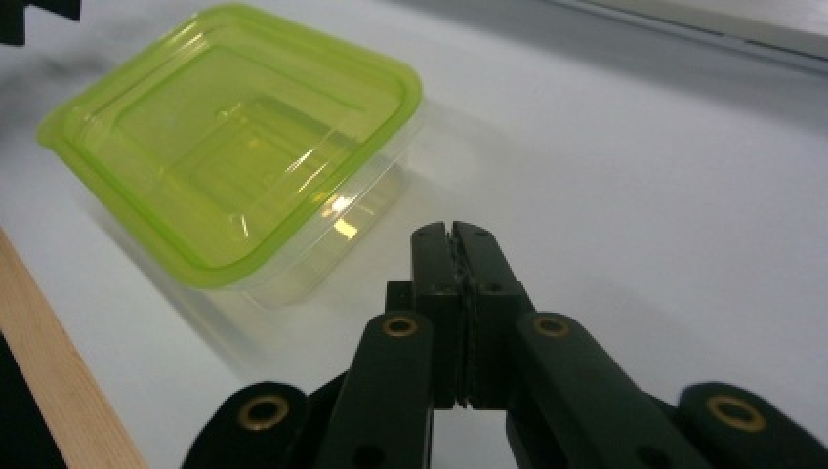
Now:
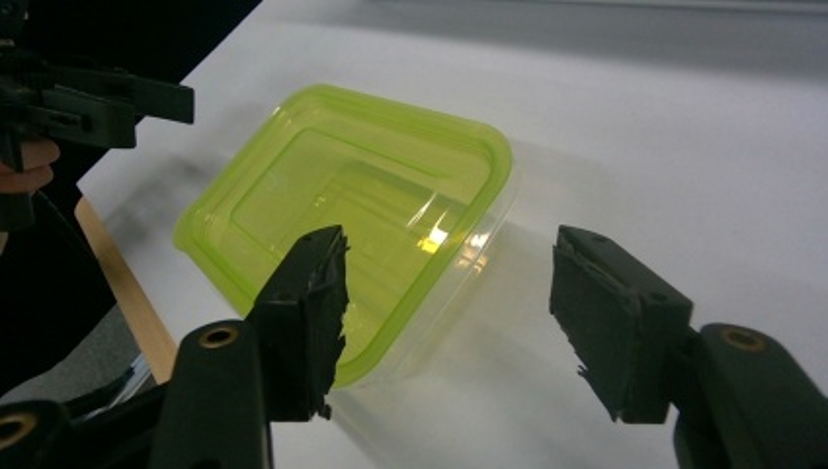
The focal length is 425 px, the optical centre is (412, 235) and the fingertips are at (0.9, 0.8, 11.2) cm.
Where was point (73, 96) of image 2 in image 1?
out of view
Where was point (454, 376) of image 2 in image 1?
[336, 303]
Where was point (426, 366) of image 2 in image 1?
[312, 295]
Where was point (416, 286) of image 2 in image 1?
[298, 212]
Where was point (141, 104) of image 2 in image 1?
out of view
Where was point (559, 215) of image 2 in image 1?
[457, 172]
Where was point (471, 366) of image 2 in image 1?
[355, 296]
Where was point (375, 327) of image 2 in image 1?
[255, 247]
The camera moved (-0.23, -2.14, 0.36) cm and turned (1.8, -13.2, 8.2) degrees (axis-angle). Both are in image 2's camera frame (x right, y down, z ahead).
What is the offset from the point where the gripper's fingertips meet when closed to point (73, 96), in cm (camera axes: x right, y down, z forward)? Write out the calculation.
Match in image 1: out of view, so can't triangulate
Estimated depth ≈ 22.5 cm
Right of the camera ≈ -18.1 cm
Down from the camera ≈ -7.4 cm
From the fingertips = (right, down, depth) − fingertips = (-18.1, -7.4, 22.5) − (0.9, 0.8, 11.2) = (-19.0, -8.2, 11.3) cm
Is that point where the fingertips would close? no
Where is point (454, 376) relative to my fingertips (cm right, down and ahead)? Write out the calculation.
Match in image 1: (336, 303)
Lens distortion: small
With the camera's turn undone = (336, 303) rotated by (-1.8, 13.2, -8.2) degrees = (446, 319)
Disparity in y = 319 − 376 = -57 px
Pixels from centre = 319 − 235 = 84 px
Depth = (focal length × move down − pixels from centre × move ahead) / disparity = (425 × (-2.14) − 84 × 0.36) / (-57) = (-909.5 − 30.24) / (-57) = -939.74 / (-57) = 16.5 cm
Right of the camera = (x − centre x) × depth / focal length = (454 − 412) × 16.5 / 425 = 1.6 cm
Down from the camera = (y − centre y) × depth / focal length = (376 − 235) × 16.5 / 425 = 5.5 cm
From the fingertips = (right, down, depth) − fingertips = (1.6, 5.5, 16.5) − (0.9, 0.8, 11.2) = (0.7, 4.7, 5.3) cm
Is that point where the fingertips would close? no
